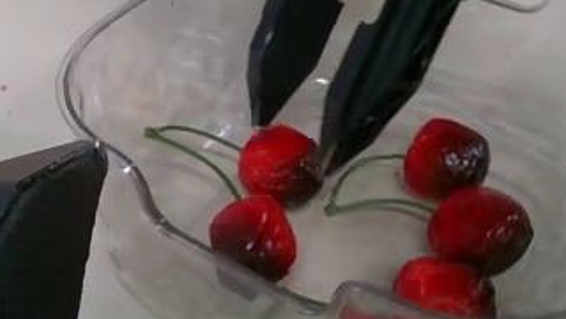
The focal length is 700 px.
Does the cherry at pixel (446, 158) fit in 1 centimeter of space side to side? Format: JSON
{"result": false}
